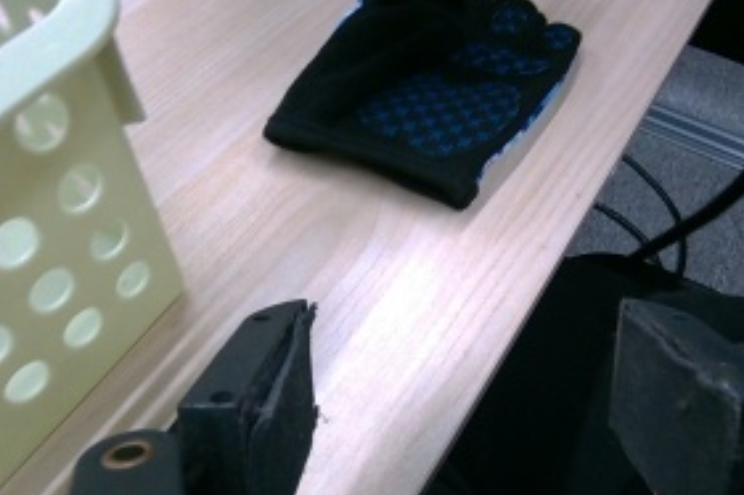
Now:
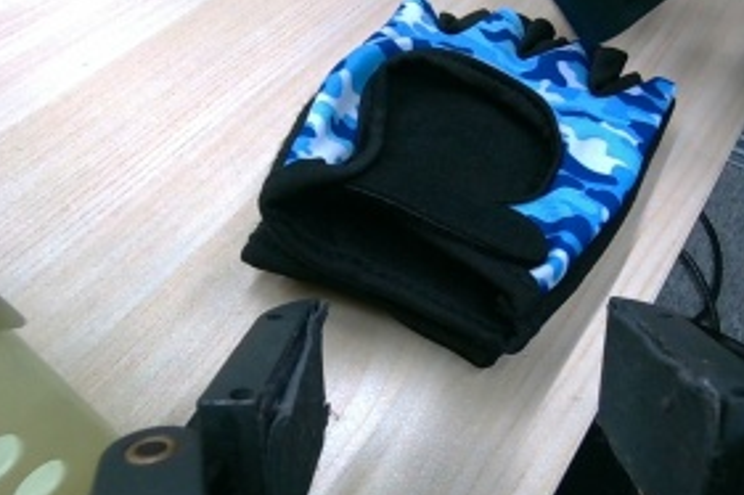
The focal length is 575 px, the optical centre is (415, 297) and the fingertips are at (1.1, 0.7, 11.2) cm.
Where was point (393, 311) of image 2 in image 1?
[389, 174]
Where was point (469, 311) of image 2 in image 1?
[443, 170]
